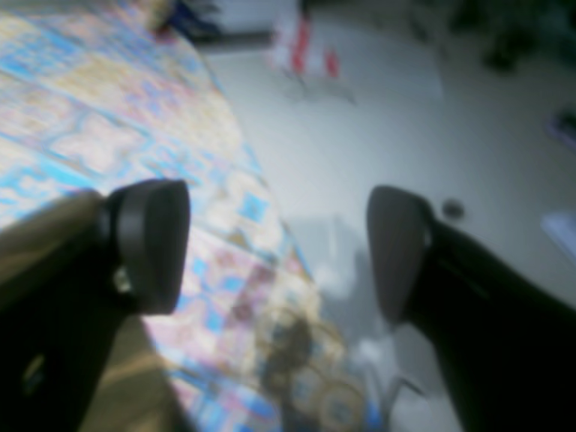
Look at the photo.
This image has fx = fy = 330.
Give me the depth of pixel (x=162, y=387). 19.6 cm
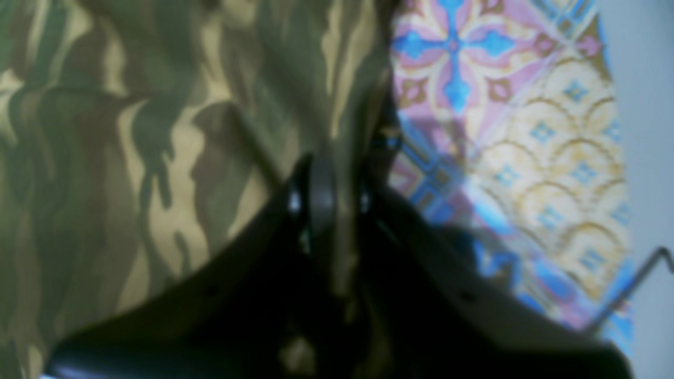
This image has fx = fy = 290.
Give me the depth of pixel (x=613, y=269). 13.5 cm
